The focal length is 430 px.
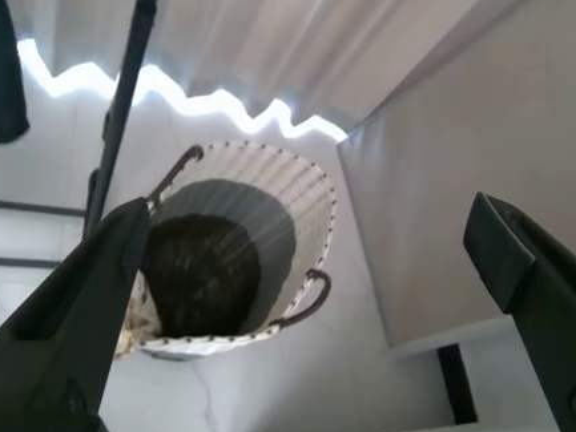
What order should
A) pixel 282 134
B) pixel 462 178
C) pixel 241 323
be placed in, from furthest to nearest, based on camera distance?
1. pixel 282 134
2. pixel 462 178
3. pixel 241 323

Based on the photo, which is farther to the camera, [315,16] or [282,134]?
[282,134]

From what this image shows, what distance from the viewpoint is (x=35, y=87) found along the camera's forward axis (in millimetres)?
1147

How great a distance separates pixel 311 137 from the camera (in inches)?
62.31

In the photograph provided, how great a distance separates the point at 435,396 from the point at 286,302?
0.856 m

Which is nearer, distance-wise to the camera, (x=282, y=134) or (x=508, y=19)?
(x=508, y=19)

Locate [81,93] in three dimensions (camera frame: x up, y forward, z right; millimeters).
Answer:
(349, 1207, -587)

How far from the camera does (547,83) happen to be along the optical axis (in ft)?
3.485

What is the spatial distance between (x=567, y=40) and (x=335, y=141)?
78.7 cm

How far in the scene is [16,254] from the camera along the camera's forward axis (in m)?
0.969

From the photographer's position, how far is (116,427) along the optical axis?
929mm

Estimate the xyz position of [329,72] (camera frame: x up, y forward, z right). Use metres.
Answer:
(0.440, 1.324, 0.125)

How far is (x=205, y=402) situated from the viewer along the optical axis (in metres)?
1.032

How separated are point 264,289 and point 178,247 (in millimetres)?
264

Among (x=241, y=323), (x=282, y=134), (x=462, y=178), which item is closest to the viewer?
(x=241, y=323)

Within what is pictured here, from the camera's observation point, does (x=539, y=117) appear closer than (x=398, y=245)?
Yes

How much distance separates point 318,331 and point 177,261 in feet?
1.507

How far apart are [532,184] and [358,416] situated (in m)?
0.773

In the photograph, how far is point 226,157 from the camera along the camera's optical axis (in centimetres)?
82.8

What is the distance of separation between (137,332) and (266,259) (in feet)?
1.513

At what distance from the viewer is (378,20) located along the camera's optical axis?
1.152 metres

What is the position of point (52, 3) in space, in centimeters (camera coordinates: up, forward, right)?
(51.5, 102.0, -57.0)

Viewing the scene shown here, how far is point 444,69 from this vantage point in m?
1.310
